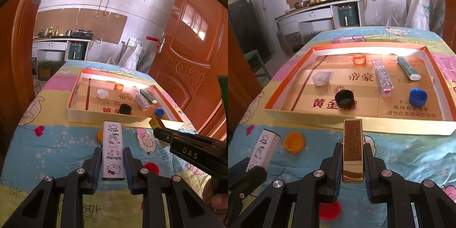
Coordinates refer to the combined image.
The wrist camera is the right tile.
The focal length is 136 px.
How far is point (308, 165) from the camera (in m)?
0.160
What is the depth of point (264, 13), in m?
1.626
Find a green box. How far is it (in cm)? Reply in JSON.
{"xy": [408, 68], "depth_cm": 23.5}
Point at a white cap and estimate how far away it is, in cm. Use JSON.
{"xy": [320, 78], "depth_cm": 24.7}
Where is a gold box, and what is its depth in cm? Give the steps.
Pixel: (352, 148)
Edges: (342, 150), (363, 150)
Span in the image = 363 − 342 = 21 px
True span ≈ 1.7 cm
Distance from the camera = focal length × true span ÷ span in the image = 136 × 1.7 ÷ 21 = 11.0 cm
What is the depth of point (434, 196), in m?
0.053
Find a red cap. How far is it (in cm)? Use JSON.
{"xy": [330, 211], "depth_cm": 11.5}
